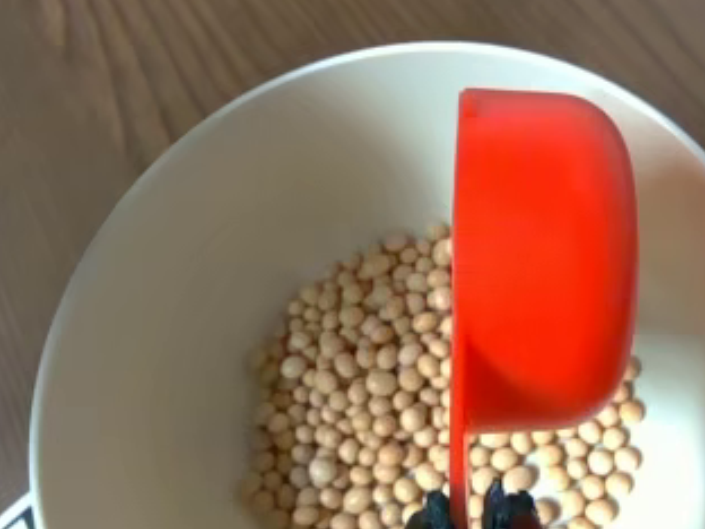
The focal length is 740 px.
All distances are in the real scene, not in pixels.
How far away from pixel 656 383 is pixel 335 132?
111mm

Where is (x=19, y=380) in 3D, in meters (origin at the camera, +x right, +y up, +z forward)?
(-0.128, -0.046, 0.303)

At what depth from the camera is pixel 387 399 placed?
0.210 metres

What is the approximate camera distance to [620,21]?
0.298m

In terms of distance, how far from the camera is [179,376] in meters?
0.207

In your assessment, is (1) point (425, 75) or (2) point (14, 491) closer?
(1) point (425, 75)

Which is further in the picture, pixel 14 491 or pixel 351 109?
pixel 14 491

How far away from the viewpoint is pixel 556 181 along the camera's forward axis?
4.00 inches

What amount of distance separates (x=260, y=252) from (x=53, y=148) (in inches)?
7.03

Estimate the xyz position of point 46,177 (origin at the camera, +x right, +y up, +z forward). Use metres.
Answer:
(-0.133, 0.038, 0.347)

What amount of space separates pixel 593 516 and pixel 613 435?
2.3 cm

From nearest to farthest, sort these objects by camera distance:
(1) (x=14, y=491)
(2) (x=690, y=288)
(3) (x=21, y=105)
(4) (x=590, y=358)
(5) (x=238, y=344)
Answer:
(4) (x=590, y=358) → (2) (x=690, y=288) → (5) (x=238, y=344) → (1) (x=14, y=491) → (3) (x=21, y=105)

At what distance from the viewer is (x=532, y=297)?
9.8 centimetres

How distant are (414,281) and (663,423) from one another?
0.083 meters

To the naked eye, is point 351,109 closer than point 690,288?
No

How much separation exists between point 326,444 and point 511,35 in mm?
195

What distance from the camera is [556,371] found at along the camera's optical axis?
9.8 centimetres

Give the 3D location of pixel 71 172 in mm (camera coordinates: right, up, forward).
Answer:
(-122, 40, 345)

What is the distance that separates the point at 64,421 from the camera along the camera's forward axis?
17.9 cm

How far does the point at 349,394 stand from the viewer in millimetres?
214

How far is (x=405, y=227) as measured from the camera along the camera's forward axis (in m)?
0.229

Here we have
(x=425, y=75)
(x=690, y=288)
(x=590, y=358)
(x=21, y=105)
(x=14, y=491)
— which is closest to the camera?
(x=590, y=358)

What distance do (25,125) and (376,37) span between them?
0.168 meters
